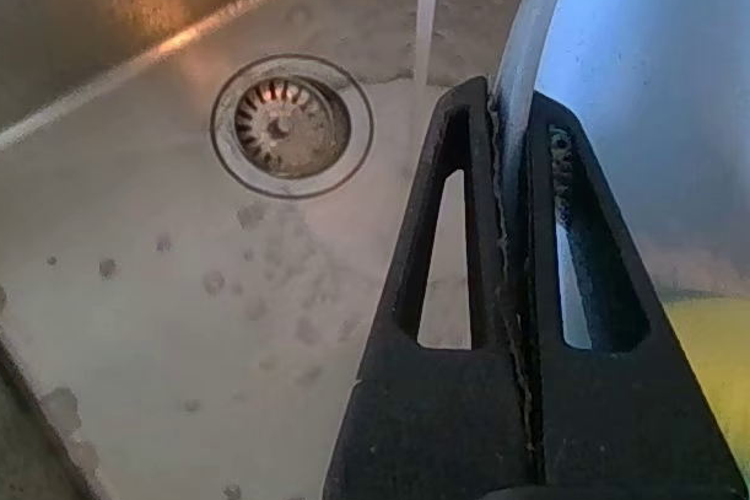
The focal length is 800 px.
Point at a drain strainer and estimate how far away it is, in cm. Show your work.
Location: (293, 117)
Opposite edges: (211, 126), (371, 126)
Apparent size = 371 - 211 = 160 px
True size ≈ 12.0 cm
Depth = focal length * true size / apparent size = 800 * 12.0 / 160 = 60.0 cm
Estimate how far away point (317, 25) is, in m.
0.647
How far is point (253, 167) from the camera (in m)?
0.591
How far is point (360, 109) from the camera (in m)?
0.617
